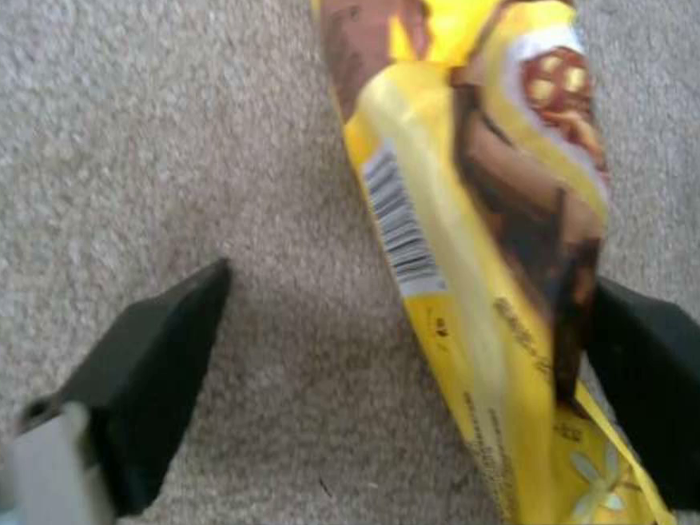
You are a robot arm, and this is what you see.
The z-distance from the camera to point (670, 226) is 15 centimeters.
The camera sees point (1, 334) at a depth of 11 centimeters.
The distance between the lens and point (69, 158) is 11 centimeters.
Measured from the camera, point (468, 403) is 10 centimeters away.
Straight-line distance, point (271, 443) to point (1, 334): 8 centimeters.
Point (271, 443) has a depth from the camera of 12 centimeters.
